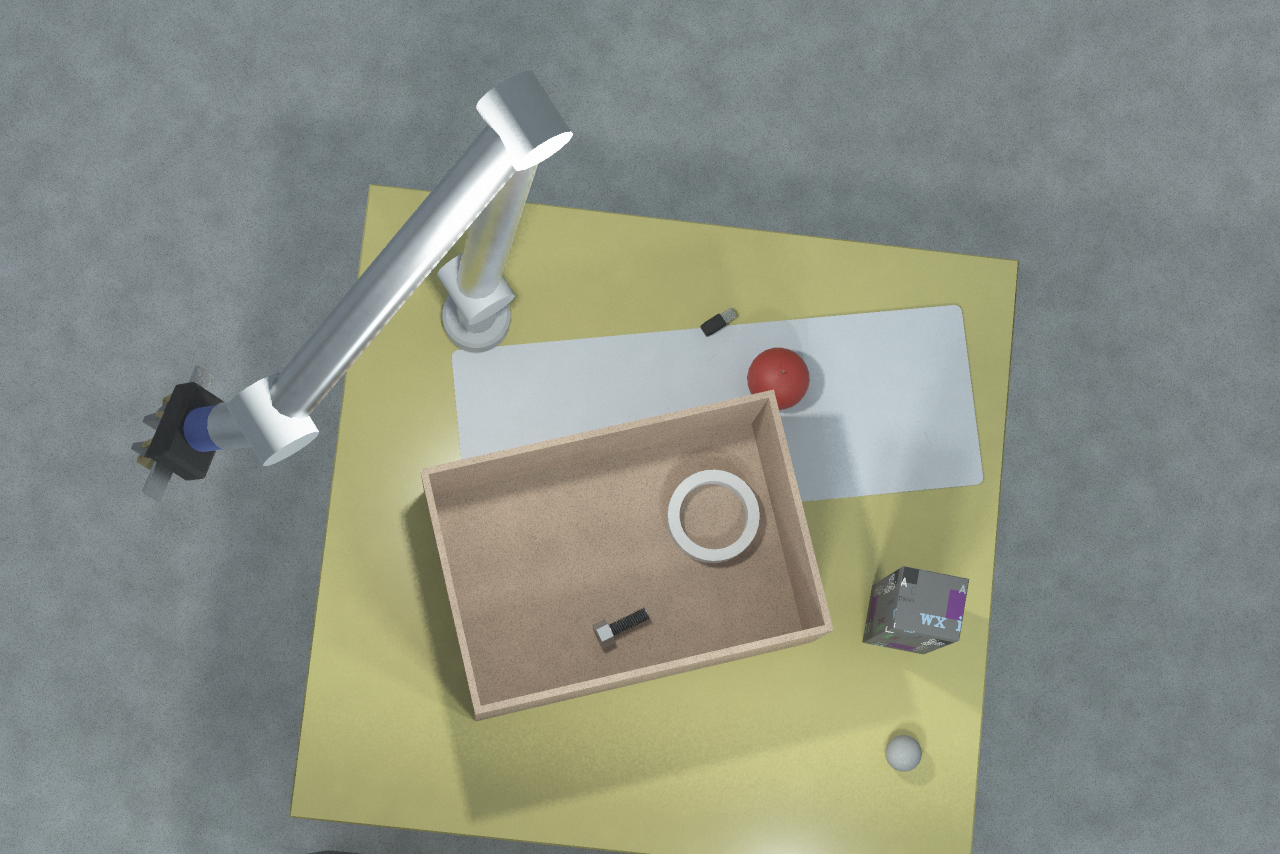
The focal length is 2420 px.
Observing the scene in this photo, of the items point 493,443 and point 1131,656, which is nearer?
point 493,443

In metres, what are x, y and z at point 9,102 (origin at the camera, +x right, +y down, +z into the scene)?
(-0.956, -0.492, 3.672)

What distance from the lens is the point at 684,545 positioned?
2.660m

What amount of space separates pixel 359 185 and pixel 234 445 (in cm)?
155.6

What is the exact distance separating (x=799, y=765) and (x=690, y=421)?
404mm

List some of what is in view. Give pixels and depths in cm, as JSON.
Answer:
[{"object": "ball", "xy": [903, 753], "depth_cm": 262.8}]

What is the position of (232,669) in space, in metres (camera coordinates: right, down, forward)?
(-0.598, 0.356, 3.556)

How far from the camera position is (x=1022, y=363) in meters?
3.707

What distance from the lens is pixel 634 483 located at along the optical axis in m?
2.692

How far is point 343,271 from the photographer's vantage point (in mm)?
3663

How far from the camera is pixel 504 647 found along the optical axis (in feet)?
8.704

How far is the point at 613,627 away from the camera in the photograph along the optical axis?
264.7cm

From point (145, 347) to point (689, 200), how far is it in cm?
85.2

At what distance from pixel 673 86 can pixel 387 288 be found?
1735mm

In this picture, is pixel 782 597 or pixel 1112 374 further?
pixel 1112 374

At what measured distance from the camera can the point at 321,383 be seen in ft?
6.948

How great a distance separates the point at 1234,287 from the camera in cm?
374.8
